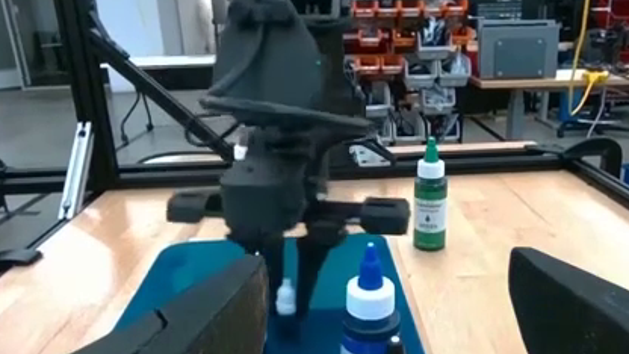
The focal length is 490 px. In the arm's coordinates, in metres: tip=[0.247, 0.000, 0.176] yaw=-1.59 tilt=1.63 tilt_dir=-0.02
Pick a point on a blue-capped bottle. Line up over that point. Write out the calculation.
Blue-capped bottle: pixel (369, 324)
Spot straight below the gripper: below the image
Gap right in the image ≈ -0.002 m
Gap up in the image ≈ 0.135 m
Image right, in the arm's axes = (cos(yaw), sin(yaw)) = (cos(-1.59), sin(-1.59)) = (-0.019, -1.000)
Image up, in the arm's axes = (-sin(yaw), cos(yaw)) = (1.000, -0.019)
Move = gap right * image right + gap up * image up = -0.002 * (-0.019, -1.000) + 0.135 * (1.000, -0.019) = (0.135, -0.001) m
Goal = tip + move = (0.247, 0.000) + (0.135, -0.001) = (0.382, -0.001) m
Length of the move = sqrt(0.135^2 + (-0.001)^2) = 0.135 m
Lined up before moving (within 0.02 m)? 0.135 >= 0.02, so no
